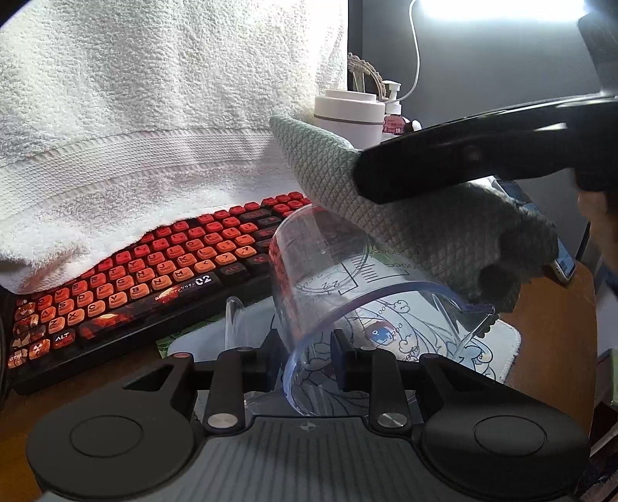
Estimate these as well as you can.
Operator: How much distance separates the camera from the keyboard at pixel (155, 270) in millimeters? Digits only.
Robot: 235
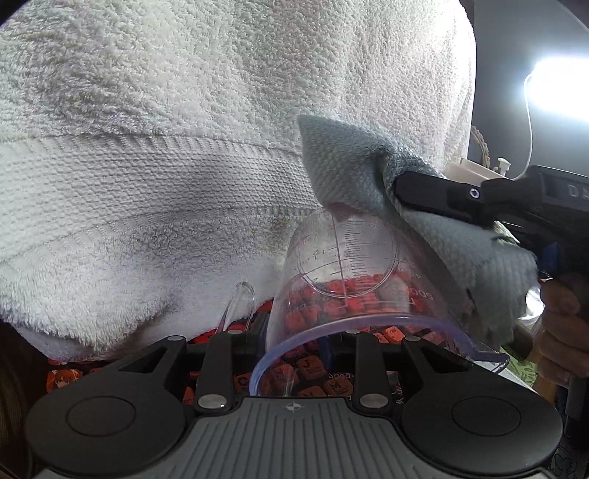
Operator: How much distance separates the camera from the spot at pixel (211, 355) in millimeters? Digits only.
Robot: 79
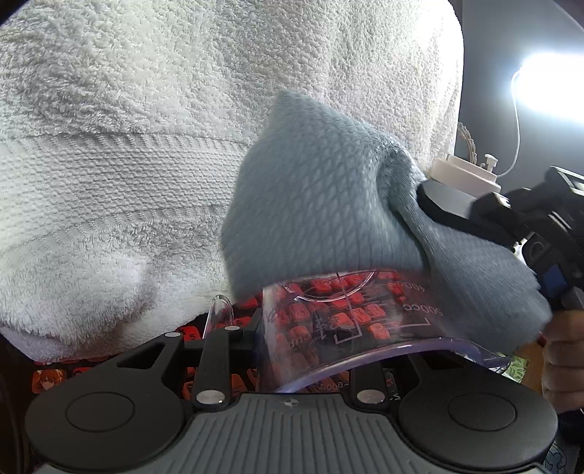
Operator: How much distance separates the camera from the spot at pixel (204, 200) in millimeters? Digits only.
Robot: 154
